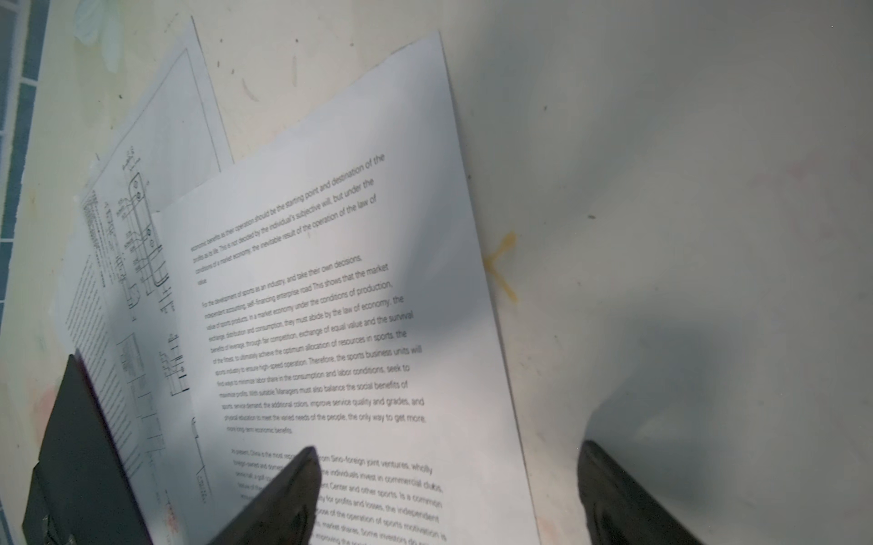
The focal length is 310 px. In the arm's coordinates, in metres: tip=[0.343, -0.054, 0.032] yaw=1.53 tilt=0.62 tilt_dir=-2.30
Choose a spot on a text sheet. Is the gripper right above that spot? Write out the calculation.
Text sheet: pixel (359, 292)
Spot straight below the gripper: (468, 425)
Offset right in the picture ≈ -0.049 m
Offset up in the picture ≈ 0.044 m
Picture right, in the arm's axes = (cos(yaw), sin(yaw)) = (cos(1.53), sin(1.53)) = (0.041, 0.999)
Picture up, in the arm's axes = (-sin(yaw), cos(yaw)) = (-0.999, 0.041)
Move = offset right × picture right + offset up × picture up = -0.049 × (0.041, 0.999) + 0.044 × (-0.999, 0.041) = (-0.046, -0.047) m
Target = tip + move = (0.343, -0.054) + (-0.046, -0.047) = (0.297, -0.101) m
Length of the move = √((-0.046)² + (-0.047)²) = 0.066 m
Lined up (within 0.02 m)? 0.066 ≥ 0.02, so no
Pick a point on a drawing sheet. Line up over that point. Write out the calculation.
Drawing sheet: pixel (141, 226)
Spot straight below the gripper: (468, 425)
Offset right in the picture ≈ -0.243 m
Offset up in the picture ≈ 0.078 m
Picture right, in the arm's axes = (cos(yaw), sin(yaw)) = (cos(1.53), sin(1.53)) = (0.041, 0.999)
Picture up, in the arm's axes = (-sin(yaw), cos(yaw)) = (-0.999, 0.041)
Move = offset right × picture right + offset up × picture up = -0.243 × (0.041, 0.999) + 0.078 × (-0.999, 0.041) = (-0.088, -0.240) m
Target = tip + move = (0.343, -0.054) + (-0.088, -0.240) = (0.255, -0.294) m
Length of the move = √((-0.088)² + (-0.240)²) = 0.256 m
Lined up before the move (within 0.02 m)? 0.256 ≥ 0.02, so no
